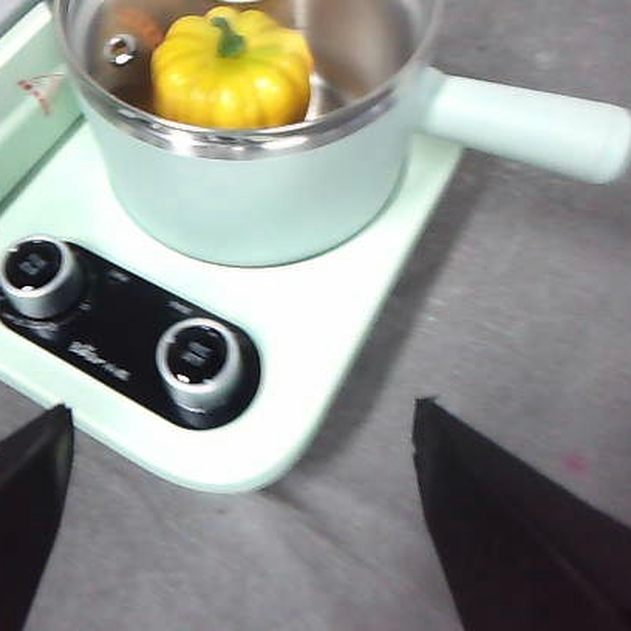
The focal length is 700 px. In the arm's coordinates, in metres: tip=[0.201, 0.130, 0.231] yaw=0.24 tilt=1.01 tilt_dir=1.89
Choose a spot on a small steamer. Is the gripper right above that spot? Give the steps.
Small steamer: pixel (259, 189)
Spot straight below the gripper: (297, 626)
Offset right in the picture ≈ -0.004 m
Offset up in the picture ≈ 0.135 m
Picture right, in the arm's axes = (cos(yaw), sin(yaw)) = (cos(0.24), sin(0.24)) = (0.971, 0.238)
Picture up, in the arm's axes = (-sin(yaw), cos(yaw)) = (-0.238, 0.971)
Move = offset right * picture right + offset up * picture up = -0.004 * (0.971, 0.238) + 0.135 * (-0.238, 0.971) = (-0.036, 0.130) m
Goal = tip + move = (0.201, 0.130) + (-0.036, 0.130) = (0.165, 0.260) m
Length of the move = sqrt((-0.036)^2 + 0.130^2) = 0.135 m
Lined up (within 0.02 m)? 0.135 >= 0.02, so no
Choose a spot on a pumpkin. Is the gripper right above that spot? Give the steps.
Pumpkin: pixel (232, 65)
Spot straight below the gripper: (297, 626)
Offset right in the picture ≈ -0.015 m
Offset up in the picture ≈ 0.212 m
Picture right, in the arm's axes = (cos(yaw), sin(yaw)) = (cos(0.24), sin(0.24)) = (0.971, 0.238)
Picture up, in the arm's axes = (-sin(yaw), cos(yaw)) = (-0.238, 0.971)
Move = offset right * picture right + offset up * picture up = -0.015 * (0.971, 0.238) + 0.212 * (-0.238, 0.971) = (-0.065, 0.202) m
Goal = tip + move = (0.201, 0.130) + (-0.065, 0.202) = (0.136, 0.332) m
Length of the move = sqrt((-0.065)^2 + 0.202^2) = 0.212 m
Lined up (within 0.02 m)? 0.212 >= 0.02, so no
